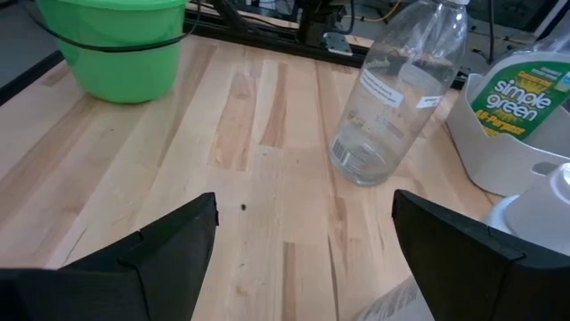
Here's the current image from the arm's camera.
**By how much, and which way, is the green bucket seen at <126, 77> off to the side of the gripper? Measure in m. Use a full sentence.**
The left-right offset of the green bucket seen at <126, 77> with respect to the end effector is 0.187 m left.

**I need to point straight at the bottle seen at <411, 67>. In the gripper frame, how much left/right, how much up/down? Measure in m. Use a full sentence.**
The in-plane displacement from the gripper axis to the bottle seen at <411, 67> amounts to 0.097 m right and 0.042 m up.

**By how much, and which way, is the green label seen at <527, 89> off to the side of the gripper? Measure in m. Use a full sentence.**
The left-right offset of the green label seen at <527, 89> with respect to the end effector is 0.324 m right.

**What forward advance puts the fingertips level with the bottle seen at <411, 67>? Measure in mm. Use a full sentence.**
The remaining forward travel before the fingers are even with the bottle seen at <411, 67> is 161 mm.

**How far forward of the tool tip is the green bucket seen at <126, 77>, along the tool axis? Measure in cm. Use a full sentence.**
In the gripper's forward direction, the gap from the tips to the green bucket seen at <126, 77> measures 23.5 cm.

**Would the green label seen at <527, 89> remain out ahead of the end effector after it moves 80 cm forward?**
Nope.

